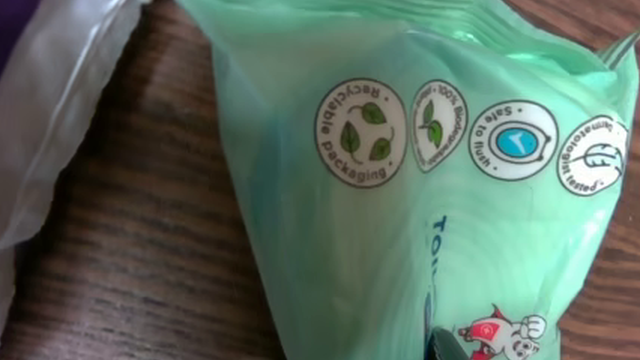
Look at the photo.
Could you estimate how far the surface at 199,198 is from the camera (cm)? Round it. Don't use digits.
Ten centimetres

Could you estimate how far the surface at 102,54 is from the camera (cm)? Round it. Don't use digits.
Nine centimetres

the depth at the surface at 458,278 (cm)? Round it. Don't use digits.
Nine centimetres

Tell me how much more distant the surface at 619,204 is than the surface at 23,89. Measure in cm. Round it. Don't use digits.
Two centimetres

Let me know the depth of the surface at 480,27. Measure in cm. Round it. Don't use digits.
Ten centimetres

How far into the scene is the surface at 529,123, counting from the camera (cm)? Round it. Don't use digits.
Nine centimetres

